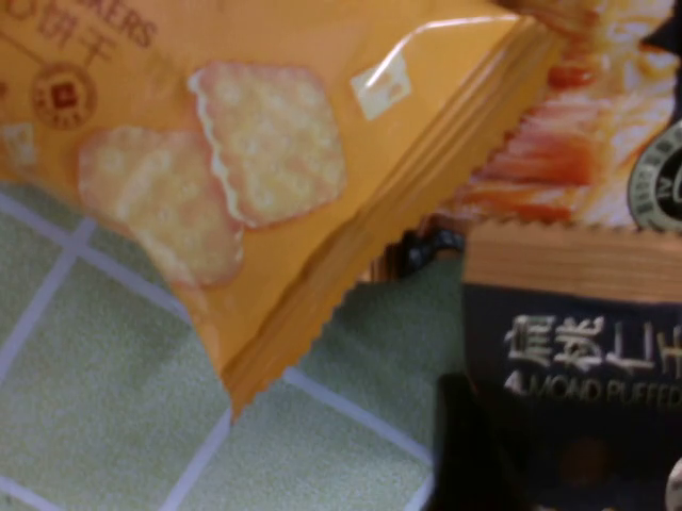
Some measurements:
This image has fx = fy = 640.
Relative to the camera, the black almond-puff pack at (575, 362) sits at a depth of 0.100 m.
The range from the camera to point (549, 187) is 0.104 m.
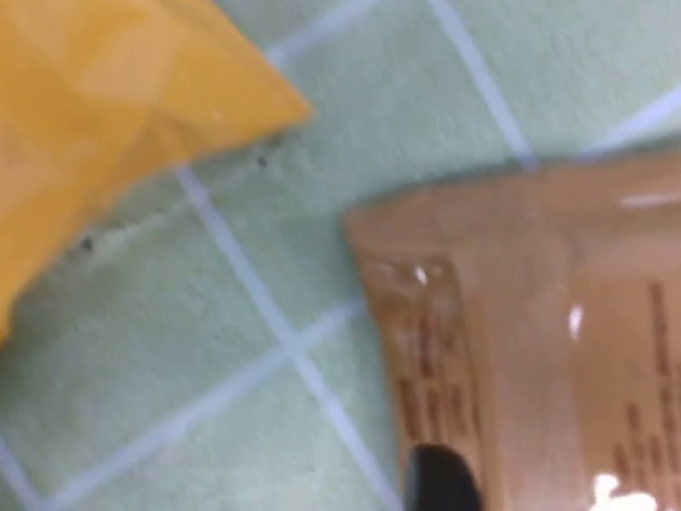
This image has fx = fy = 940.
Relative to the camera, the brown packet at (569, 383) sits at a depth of 0.145 m.
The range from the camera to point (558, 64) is 0.158 m.
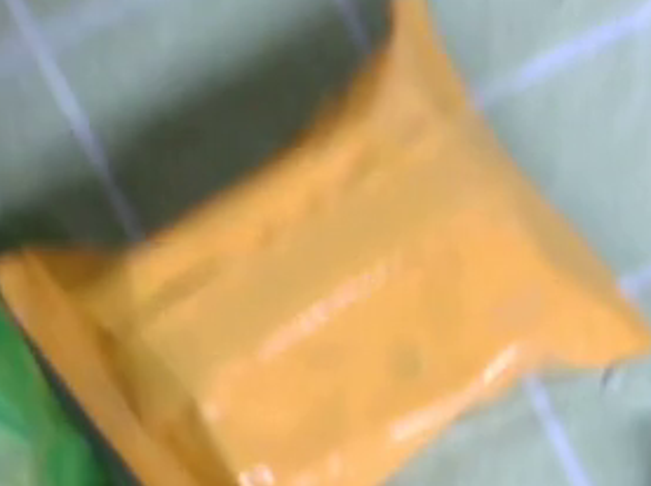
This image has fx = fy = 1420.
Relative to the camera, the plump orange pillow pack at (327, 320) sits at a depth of 0.210 m.
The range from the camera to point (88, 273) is 0.221 m.
